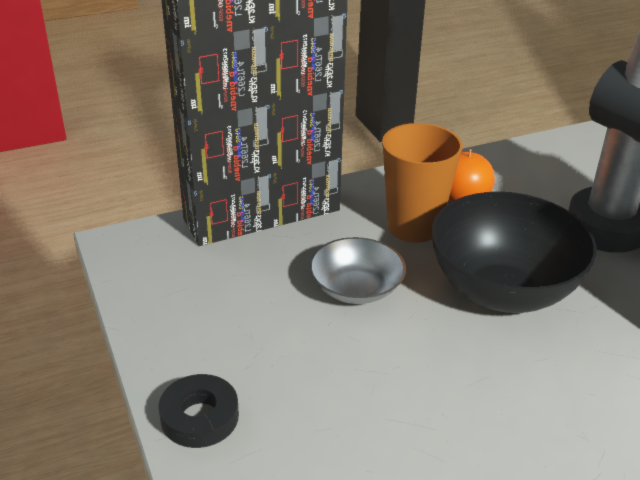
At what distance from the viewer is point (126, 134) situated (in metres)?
2.89

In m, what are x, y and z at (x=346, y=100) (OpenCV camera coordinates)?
(0.098, -0.518, 3.119)

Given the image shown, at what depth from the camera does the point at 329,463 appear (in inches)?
28.31

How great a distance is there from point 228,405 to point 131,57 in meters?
2.86

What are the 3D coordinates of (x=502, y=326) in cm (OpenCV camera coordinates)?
(18.7, 8.9, 86.0)

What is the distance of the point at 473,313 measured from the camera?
875 millimetres

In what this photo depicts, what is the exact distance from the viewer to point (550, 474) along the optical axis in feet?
2.34

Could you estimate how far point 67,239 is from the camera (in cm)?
241.2

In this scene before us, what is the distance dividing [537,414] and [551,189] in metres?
0.39

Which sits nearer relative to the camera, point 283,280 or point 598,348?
point 598,348

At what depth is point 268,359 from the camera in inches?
32.17

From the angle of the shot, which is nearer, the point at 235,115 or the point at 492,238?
the point at 235,115

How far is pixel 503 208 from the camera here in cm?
94.1

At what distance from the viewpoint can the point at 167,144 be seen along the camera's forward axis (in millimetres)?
2844

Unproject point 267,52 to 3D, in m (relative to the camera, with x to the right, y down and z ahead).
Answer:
(-0.053, -0.191, 0.855)

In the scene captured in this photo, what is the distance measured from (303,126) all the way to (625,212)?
376mm

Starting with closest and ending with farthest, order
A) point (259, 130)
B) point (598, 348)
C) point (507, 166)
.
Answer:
1. point (598, 348)
2. point (259, 130)
3. point (507, 166)

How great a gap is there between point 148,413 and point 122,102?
2.48 m

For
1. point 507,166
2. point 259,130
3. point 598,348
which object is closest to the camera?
point 598,348

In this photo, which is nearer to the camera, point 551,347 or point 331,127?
point 551,347

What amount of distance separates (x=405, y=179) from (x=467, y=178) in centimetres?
11.2

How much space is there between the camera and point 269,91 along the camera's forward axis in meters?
0.88

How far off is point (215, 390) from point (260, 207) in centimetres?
27.0
